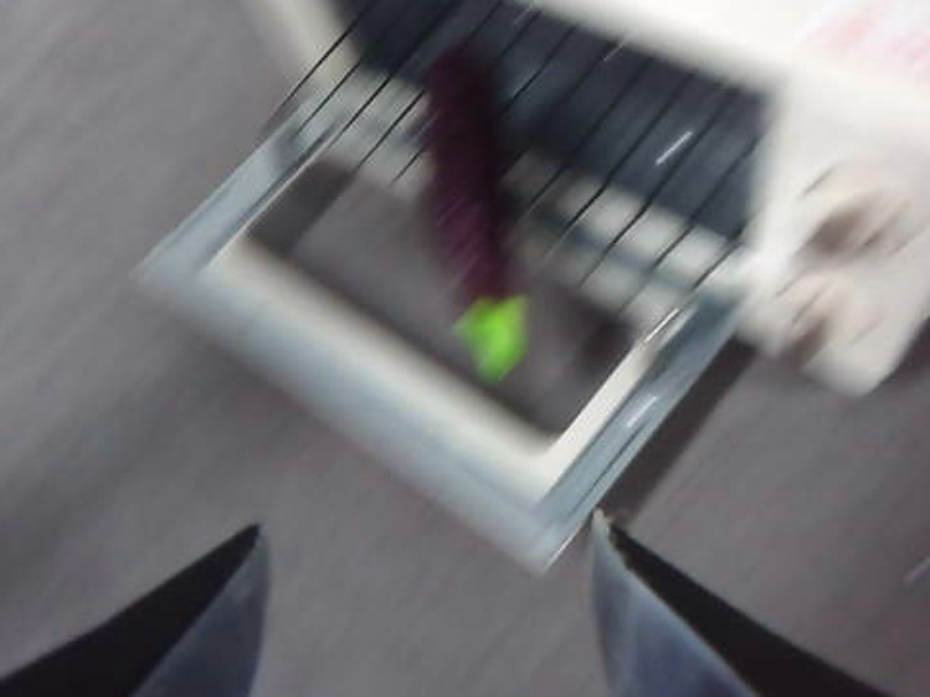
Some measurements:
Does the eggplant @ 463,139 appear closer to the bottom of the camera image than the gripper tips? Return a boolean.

False.

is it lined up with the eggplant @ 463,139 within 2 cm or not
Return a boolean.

false

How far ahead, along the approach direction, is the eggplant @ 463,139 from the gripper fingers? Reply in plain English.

That'd be 29.7 cm.

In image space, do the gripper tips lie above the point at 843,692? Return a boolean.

True.

